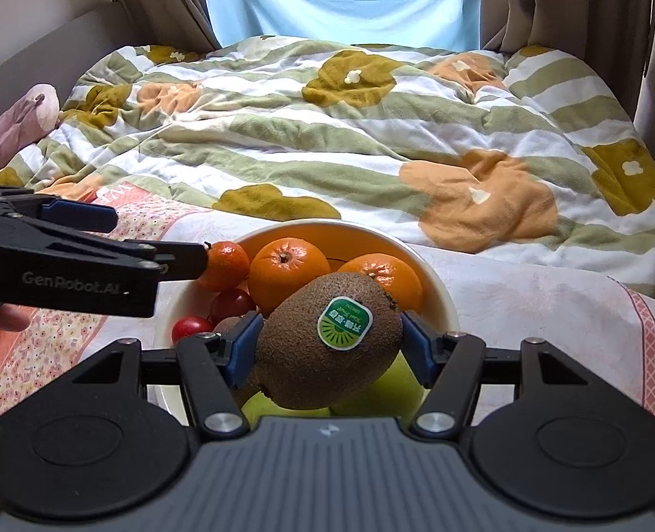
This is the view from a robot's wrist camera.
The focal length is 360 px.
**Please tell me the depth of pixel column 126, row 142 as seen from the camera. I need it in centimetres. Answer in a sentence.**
The depth of pixel column 126, row 142 is 87.5 centimetres.

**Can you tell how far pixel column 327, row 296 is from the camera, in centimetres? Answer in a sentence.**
In camera coordinates, pixel column 327, row 296 has a depth of 12.7 centimetres.

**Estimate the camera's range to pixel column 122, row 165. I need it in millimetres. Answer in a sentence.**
Pixel column 122, row 165 has a depth from the camera of 821 millimetres.

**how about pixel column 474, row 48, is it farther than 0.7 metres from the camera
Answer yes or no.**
yes

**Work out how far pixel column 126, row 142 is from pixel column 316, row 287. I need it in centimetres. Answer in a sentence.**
The direct distance between pixel column 126, row 142 and pixel column 316, row 287 works out to 100.2 centimetres.

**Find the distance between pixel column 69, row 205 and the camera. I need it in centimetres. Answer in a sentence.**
The distance between the lens and pixel column 69, row 205 is 18.3 centimetres.

